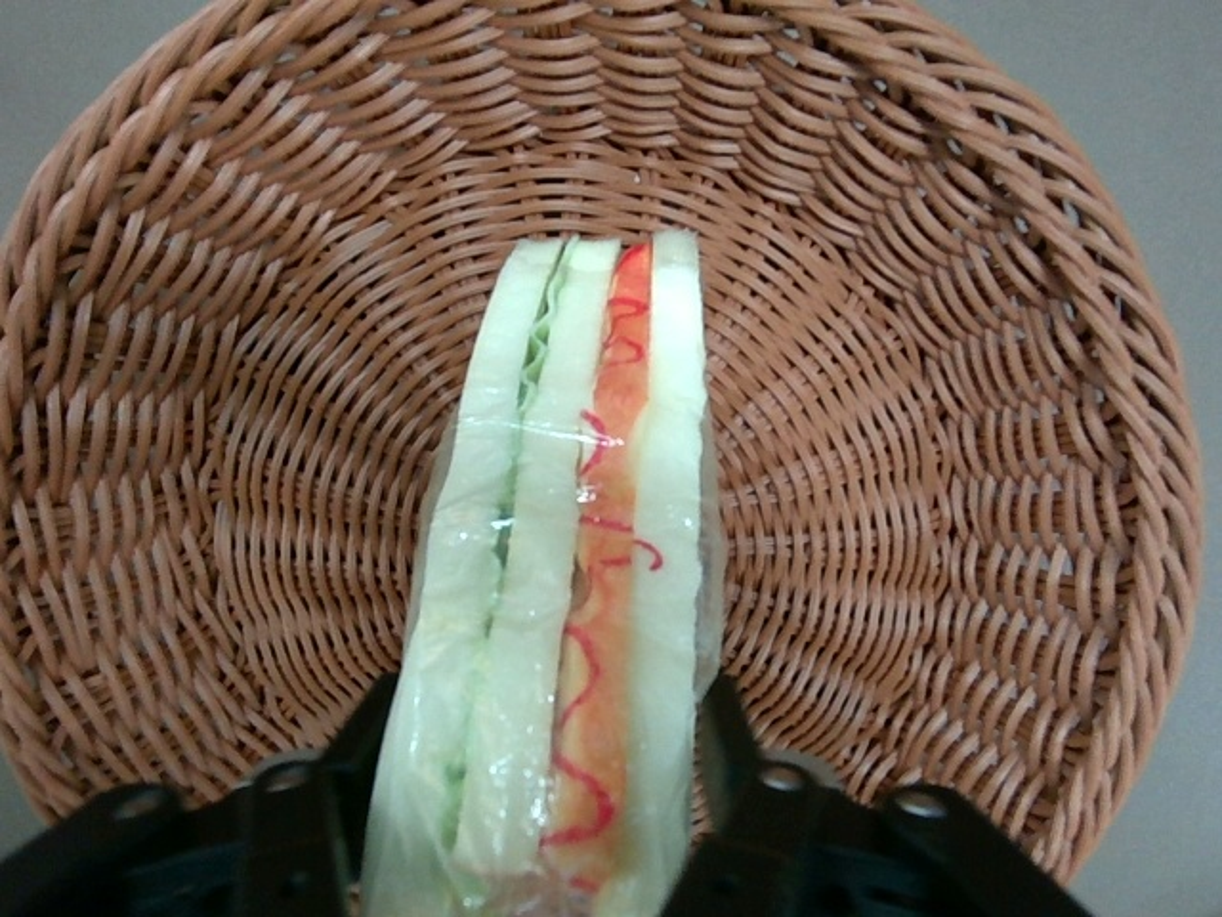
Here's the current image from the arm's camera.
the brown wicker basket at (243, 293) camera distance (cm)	19.8
